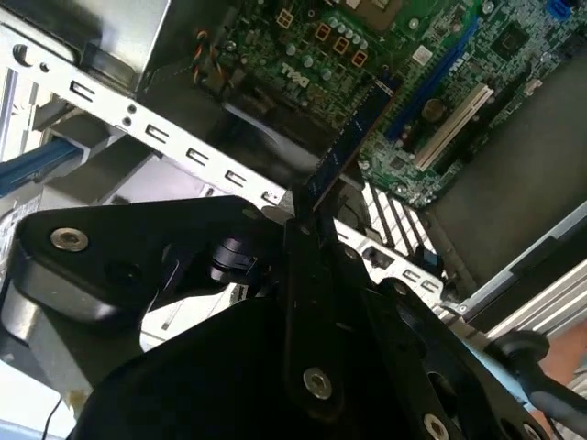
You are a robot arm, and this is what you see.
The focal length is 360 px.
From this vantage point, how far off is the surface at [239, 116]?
Looks like 188 mm.
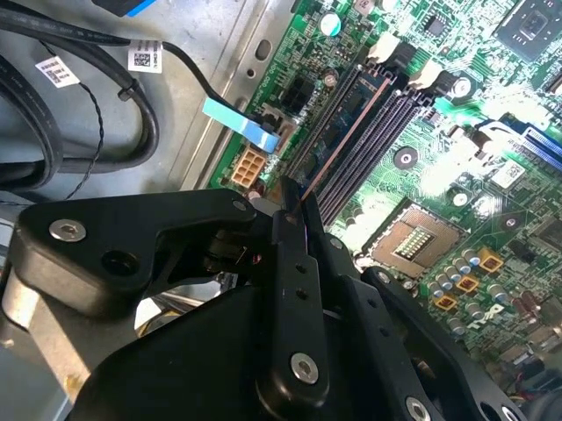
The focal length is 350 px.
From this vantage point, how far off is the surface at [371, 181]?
Looks like 180 mm.
